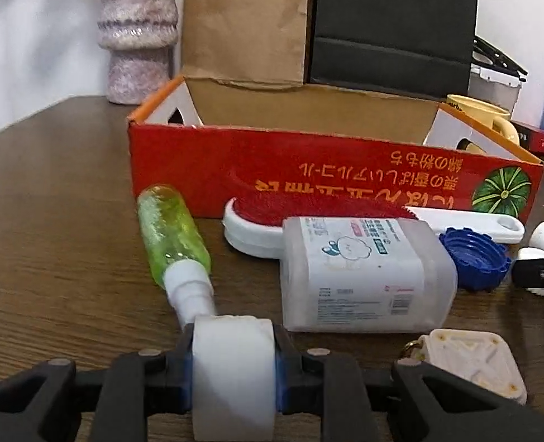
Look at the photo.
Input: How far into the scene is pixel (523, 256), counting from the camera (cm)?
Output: 25.7 cm.
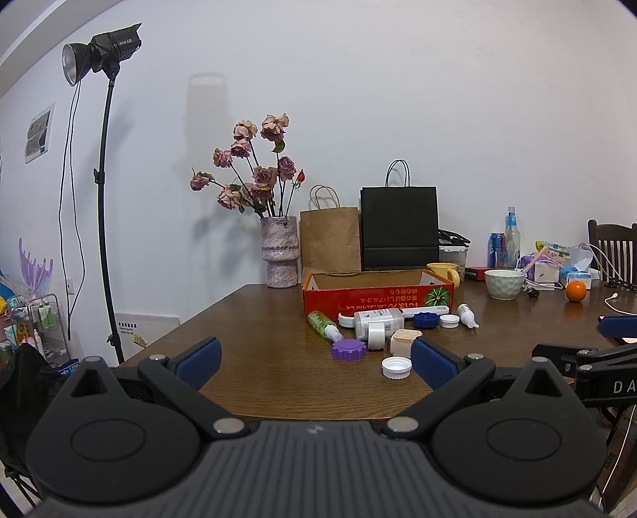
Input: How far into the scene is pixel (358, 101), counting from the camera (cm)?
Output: 98.2 cm.
